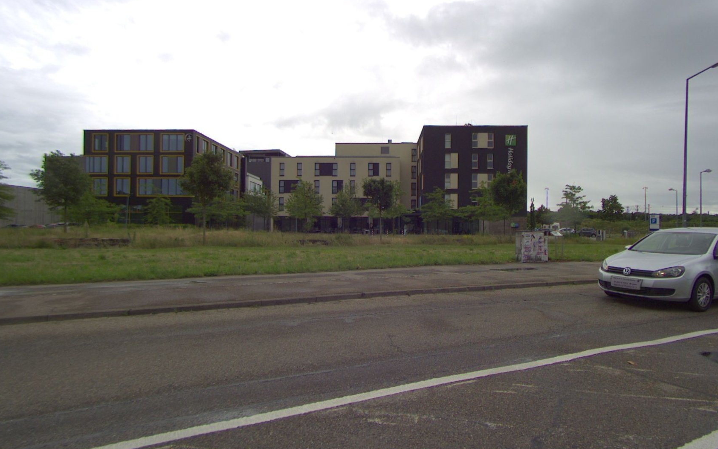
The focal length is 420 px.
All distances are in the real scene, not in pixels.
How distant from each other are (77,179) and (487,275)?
3486 centimetres

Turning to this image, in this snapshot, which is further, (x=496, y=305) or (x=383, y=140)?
(x=383, y=140)

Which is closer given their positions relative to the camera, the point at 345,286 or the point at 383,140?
the point at 345,286

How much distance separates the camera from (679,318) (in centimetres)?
635

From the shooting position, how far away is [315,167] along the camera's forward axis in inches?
2971

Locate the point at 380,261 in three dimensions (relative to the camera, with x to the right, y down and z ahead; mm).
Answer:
(646, 1078, 12839)

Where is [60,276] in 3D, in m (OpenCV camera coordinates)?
(-6.45, 1.09, 9.12)

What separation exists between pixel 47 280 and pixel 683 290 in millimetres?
12447

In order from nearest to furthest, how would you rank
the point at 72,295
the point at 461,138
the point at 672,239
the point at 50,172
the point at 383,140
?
the point at 72,295, the point at 672,239, the point at 50,172, the point at 461,138, the point at 383,140

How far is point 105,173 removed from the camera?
220 ft

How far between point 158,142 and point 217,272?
64.7m

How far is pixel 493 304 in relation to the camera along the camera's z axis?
7117 millimetres

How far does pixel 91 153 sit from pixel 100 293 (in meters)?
72.6

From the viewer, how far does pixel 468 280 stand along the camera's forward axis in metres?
9.34

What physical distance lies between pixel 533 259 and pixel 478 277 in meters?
5.60

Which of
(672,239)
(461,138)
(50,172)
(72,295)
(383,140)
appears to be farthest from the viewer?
(383,140)

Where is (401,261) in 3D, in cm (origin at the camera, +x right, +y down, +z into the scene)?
(135, 110, 1321)

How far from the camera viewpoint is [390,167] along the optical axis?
74.4 meters

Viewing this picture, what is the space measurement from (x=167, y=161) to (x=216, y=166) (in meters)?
47.8

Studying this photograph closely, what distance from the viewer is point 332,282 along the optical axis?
8607mm

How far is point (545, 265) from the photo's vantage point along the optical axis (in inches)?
493

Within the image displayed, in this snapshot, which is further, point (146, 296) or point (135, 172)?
point (135, 172)

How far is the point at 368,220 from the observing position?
7118 cm
